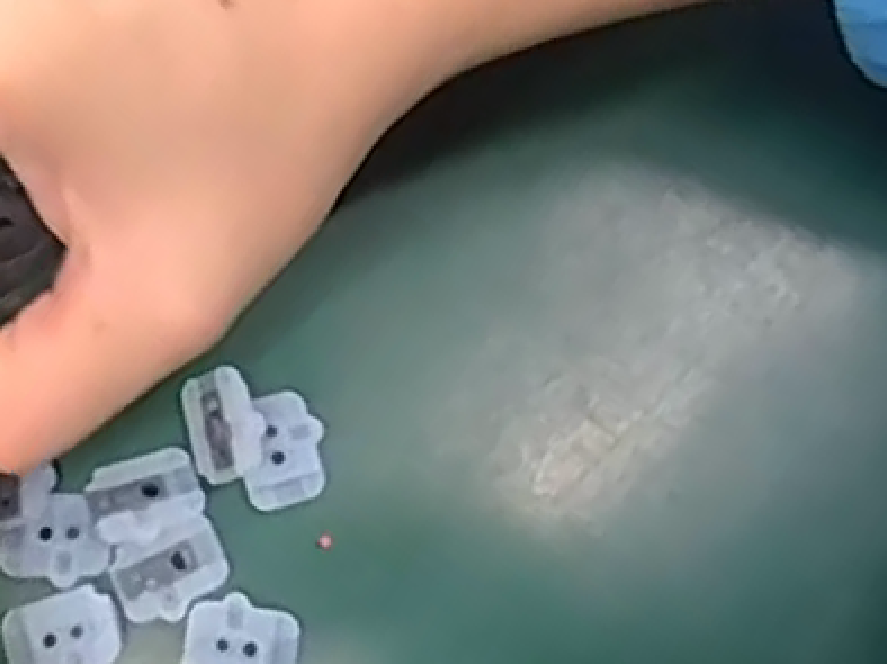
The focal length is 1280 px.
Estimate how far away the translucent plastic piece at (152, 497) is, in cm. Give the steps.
Edges: (90, 517), (199, 480)
Physical size ~ 2.3 cm
Apparent size = sqrt((199 - 90)**2 + (517 - 480)**2) = 115 px
Depth = focal length * physical size / apparent size = 1280 * 2.3 / 115 = 25.6 cm
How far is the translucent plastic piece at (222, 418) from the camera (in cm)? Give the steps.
Edges: (211, 370), (237, 480)
Physical size ~ 2.3 cm
Apparent size = sqrt((237 - 211)**2 + (480 - 370)**2) = 113 px
Depth = focal length * physical size / apparent size = 1280 * 2.3 / 113 = 26.1 cm
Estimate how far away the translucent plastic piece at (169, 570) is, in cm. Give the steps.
Edges: (119, 607), (224, 550)
Physical size ~ 2.3 cm
Apparent size = sqrt((224 - 119)**2 + (607 - 550)**2) = 119 px
Depth = focal length * physical size / apparent size = 1280 * 2.3 / 119 = 24.7 cm
